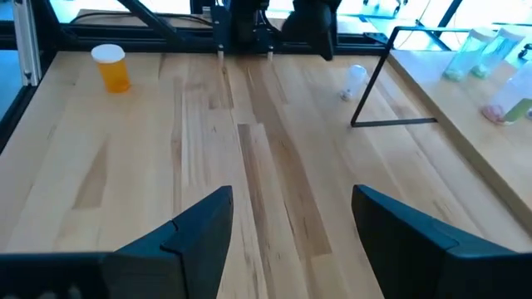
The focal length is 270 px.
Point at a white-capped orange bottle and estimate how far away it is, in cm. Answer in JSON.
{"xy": [108, 53], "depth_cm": 41.2}
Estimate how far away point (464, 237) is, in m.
0.064
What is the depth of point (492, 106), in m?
0.294
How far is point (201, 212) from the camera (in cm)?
8.0
